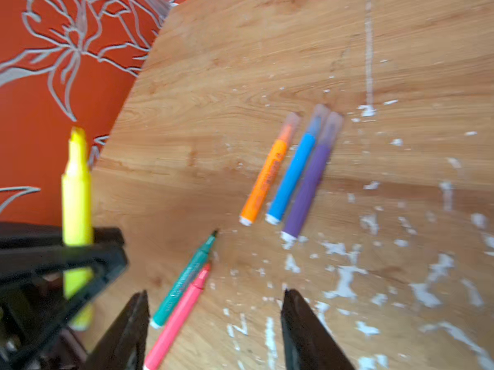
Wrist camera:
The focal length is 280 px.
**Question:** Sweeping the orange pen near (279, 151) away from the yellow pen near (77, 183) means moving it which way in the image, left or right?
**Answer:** right

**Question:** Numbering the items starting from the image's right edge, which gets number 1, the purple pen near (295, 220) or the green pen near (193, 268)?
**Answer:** the purple pen

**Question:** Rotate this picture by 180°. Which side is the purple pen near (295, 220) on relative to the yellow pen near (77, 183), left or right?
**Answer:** left

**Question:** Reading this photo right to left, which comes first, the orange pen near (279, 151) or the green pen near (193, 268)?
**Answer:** the orange pen

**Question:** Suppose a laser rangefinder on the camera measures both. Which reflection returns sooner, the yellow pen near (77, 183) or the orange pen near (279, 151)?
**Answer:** the yellow pen

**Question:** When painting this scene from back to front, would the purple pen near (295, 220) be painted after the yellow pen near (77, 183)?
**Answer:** no

